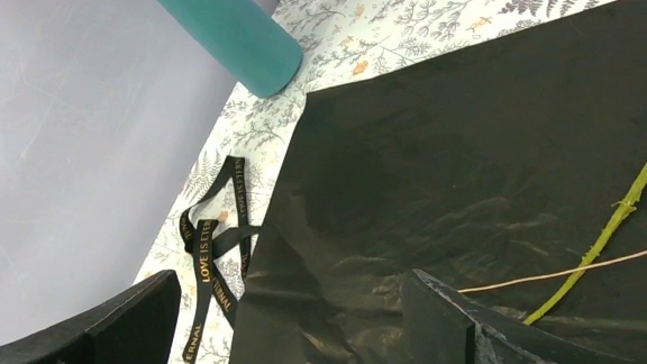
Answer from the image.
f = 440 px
Operator: If the frame stays fixed, which way must the picture move to put the stem at (626, 209) in the centre, left or right?
Robot: left
Operator: Would a block dropped immediately to the image-right of the black ribbon at (206, 248) crowd the space between the black ribbon at (206, 248) and the stem at (626, 209)?
Robot: yes
Operator: Would the black ribbon at (206, 248) need a longer hook than the stem at (626, 209) to pull it in to the camera?
Robot: yes
Operator: After exchanging the positions of the stem at (626, 209) and the black ribbon at (206, 248), would the camera see the black ribbon at (206, 248) as the nearer of the two?
Robot: yes
